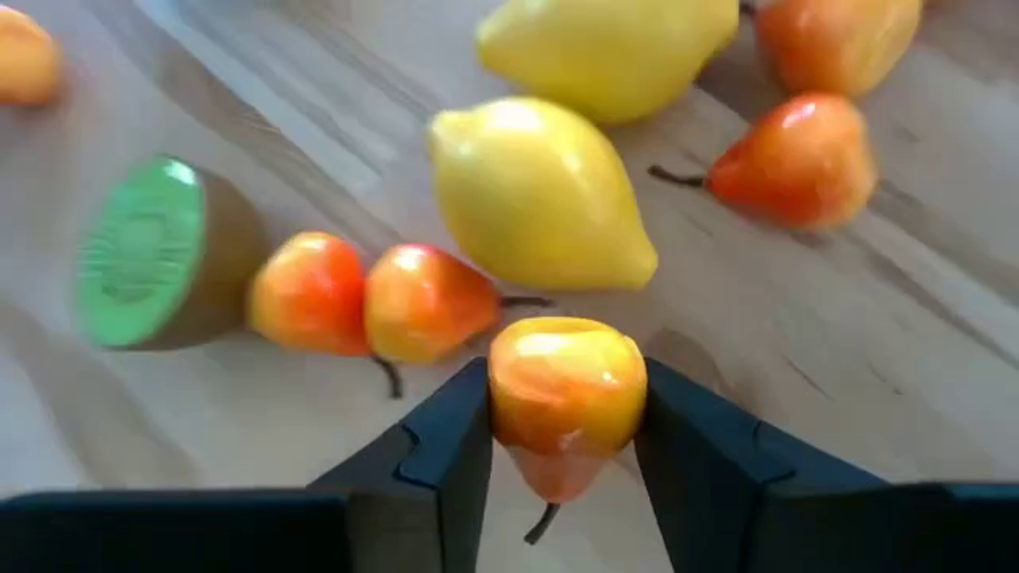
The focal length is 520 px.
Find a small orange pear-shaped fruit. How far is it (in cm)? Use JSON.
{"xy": [566, 390], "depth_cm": 8.7}
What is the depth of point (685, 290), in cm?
14.0
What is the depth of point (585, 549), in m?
0.136
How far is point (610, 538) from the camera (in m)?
0.136
